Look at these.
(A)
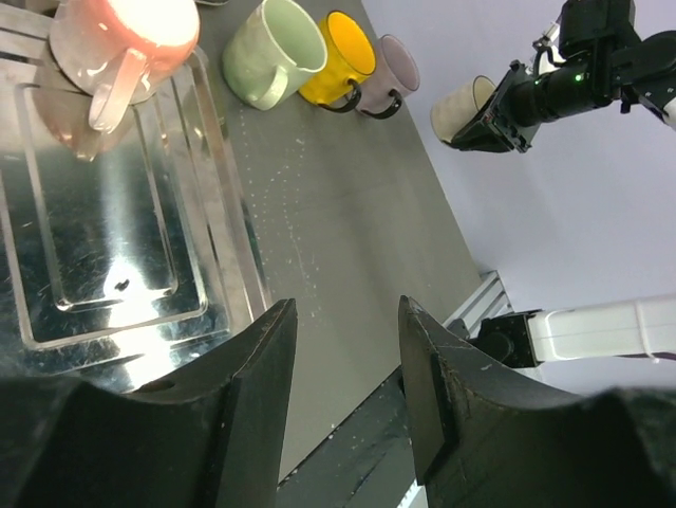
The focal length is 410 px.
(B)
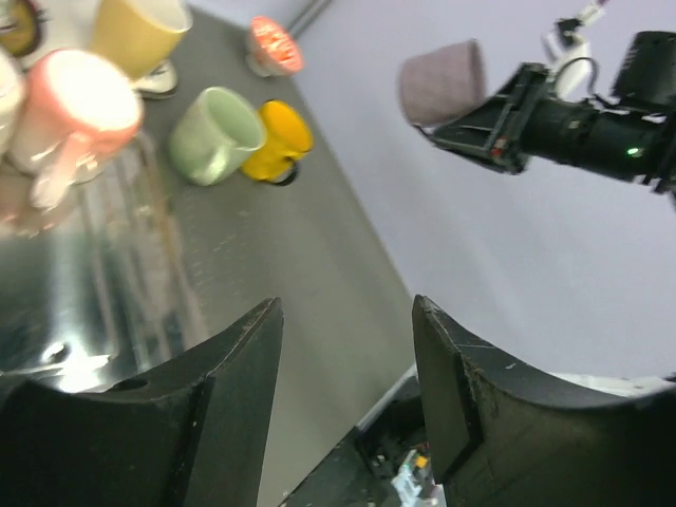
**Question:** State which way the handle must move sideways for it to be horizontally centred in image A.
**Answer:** Right

